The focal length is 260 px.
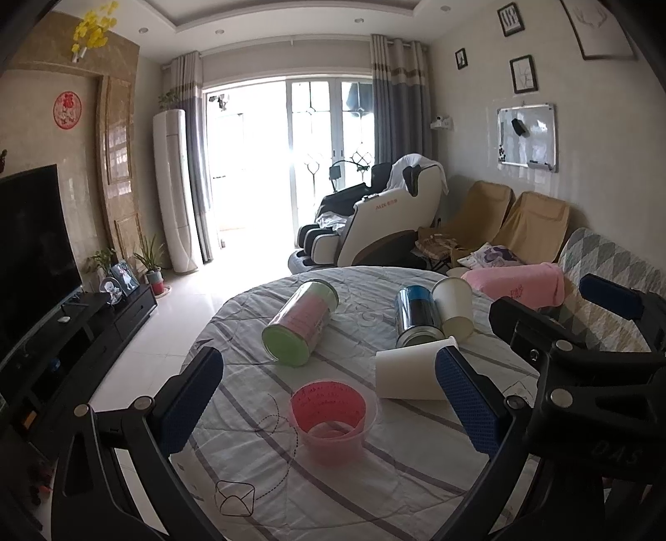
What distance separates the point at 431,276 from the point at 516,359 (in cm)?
28.8

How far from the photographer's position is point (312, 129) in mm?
2592

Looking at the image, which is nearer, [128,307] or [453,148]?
[128,307]

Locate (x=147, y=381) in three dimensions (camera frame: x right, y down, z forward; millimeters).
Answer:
(-991, 594, 1071)

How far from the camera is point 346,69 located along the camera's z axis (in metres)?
2.12

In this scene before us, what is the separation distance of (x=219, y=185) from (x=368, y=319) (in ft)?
10.23

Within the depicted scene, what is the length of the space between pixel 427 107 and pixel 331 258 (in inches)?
81.74

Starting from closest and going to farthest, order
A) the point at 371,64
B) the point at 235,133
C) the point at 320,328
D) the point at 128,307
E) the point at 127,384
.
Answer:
1. the point at 320,328
2. the point at 127,384
3. the point at 128,307
4. the point at 371,64
5. the point at 235,133

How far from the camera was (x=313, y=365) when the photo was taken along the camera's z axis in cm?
31.8

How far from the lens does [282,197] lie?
3.03 metres

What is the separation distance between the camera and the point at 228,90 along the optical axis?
2.30m

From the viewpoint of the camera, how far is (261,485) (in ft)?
0.53

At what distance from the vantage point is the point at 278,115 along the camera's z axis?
8.497 feet

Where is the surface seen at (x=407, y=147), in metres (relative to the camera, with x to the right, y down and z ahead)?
(0.860, -1.349, 2.417)

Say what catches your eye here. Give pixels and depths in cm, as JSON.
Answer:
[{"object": "upright pink cup", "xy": [333, 422], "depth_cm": 23.4}]

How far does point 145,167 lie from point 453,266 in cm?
284.2

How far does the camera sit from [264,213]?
3121 mm

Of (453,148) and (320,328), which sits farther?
(453,148)
